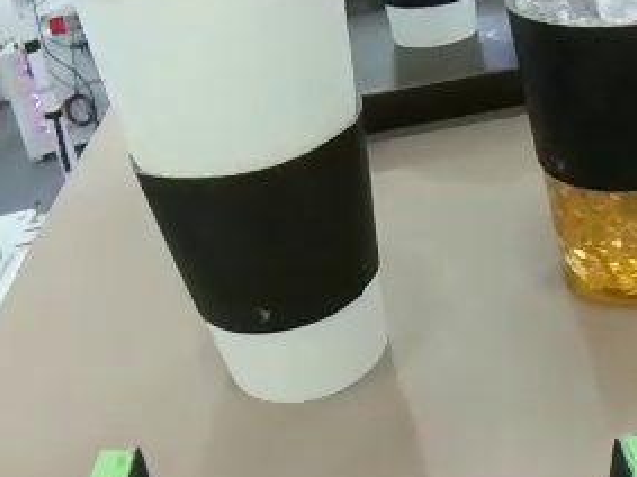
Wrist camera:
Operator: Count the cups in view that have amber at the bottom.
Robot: There is one cup with amber at the bottom.
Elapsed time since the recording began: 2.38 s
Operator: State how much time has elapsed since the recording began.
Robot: 2.38 s
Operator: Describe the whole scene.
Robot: A white cup with a black sleeve stands on a beige surface, with a clear cup holding ice-like pieces and an amber bottom at the right. Part of another white cup with a black band shows at the top, near a dark raised surface. Green-tipped gripper fingers show at the bottom corners, and white equipment with cables is in the background at the upper left.
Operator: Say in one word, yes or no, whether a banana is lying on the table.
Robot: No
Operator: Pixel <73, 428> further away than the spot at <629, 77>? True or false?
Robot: true
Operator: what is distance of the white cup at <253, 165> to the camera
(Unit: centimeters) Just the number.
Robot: 22.7
